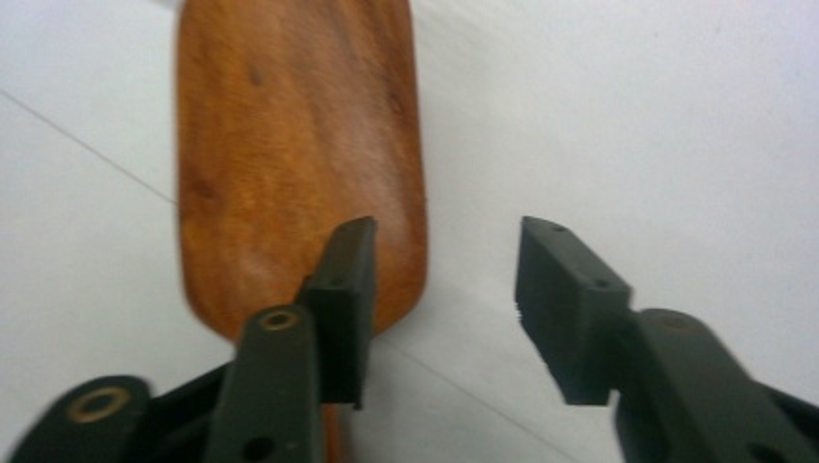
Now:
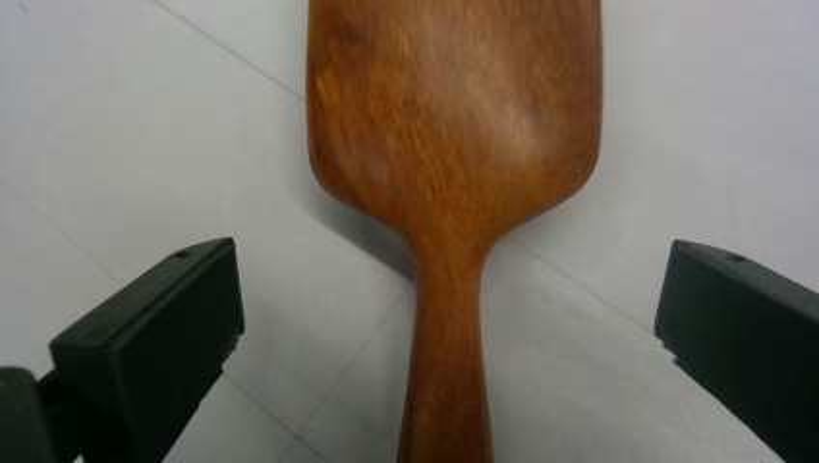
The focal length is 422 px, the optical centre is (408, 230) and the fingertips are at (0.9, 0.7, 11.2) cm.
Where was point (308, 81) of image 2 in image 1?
[177, 226]
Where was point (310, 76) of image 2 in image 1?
[179, 223]
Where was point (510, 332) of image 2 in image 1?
[380, 426]
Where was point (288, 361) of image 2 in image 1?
out of view
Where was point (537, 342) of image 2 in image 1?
[405, 433]
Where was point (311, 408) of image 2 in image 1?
out of view
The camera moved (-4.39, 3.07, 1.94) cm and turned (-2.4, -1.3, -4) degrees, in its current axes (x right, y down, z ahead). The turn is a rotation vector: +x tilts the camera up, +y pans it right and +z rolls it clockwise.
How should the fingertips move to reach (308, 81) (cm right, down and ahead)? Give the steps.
Match in image 1: (177, 226)
Lens distortion: small
Corrected for the turn = (177, 226) rotated by (2.4, 1.3, 4) degrees = (190, 193)
Parallax in x = 190 − 308 = -118 px
Pixels from centre = 190 − 408 = -218 px
Depth = (focal length × move right − pixels from centre × move ahead) / parallax = (422 × (-4.39) − (-218) × 1.94) / (-118) = (-1852.58 − (-422.92)) / (-118) = -1429.66 / (-118) = 12.1 cm
Right of the camera = (x − centre x) × depth / focal length = (308 − 408) × 12.1 / 422 = -2.9 cm
Down from the camera = (y − centre y) × depth / focal length = (81 − 230) × 12.1 / 422 = -4.3 cm
Offset = (right, down, depth) − fingertips = (-2.9, -4.3, 12.1) − (0.9, 0.7, 11.2) = (-3.8, -5.0, 0.9) cm
Between the fingers? no
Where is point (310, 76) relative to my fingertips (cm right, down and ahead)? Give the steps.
Match in image 1: (179, 223)
Lens distortion: small
Corrected for the turn = (179, 223) rotated by (2.4, 1.3, 4) degrees = (192, 190)
Parallax in x = 192 − 310 = -118 px
Pixels from centre = 192 − 408 = -216 px
Depth = (focal length × move right − pixels from centre × move ahead) / parallax = (422 × (-4.39) − (-216) × 1.94) / (-118) = (-1852.58 − (-419.04)) / (-118) = -1433.54 / (-118) = 12.1 cm
Right of the camera = (x − centre x) × depth / focal length = (310 − 408) × 12.1 / 422 = -2.8 cm
Down from the camera = (y − centre y) × depth / focal length = (76 − 230) × 12.1 / 422 = -4.4 cm
Offset = (right, down, depth) − fingertips = (-2.8, -4.4, 12.1) − (0.9, 0.7, 11.2) = (-3.7, -5.1, 0.9) cm
Between the fingers? no
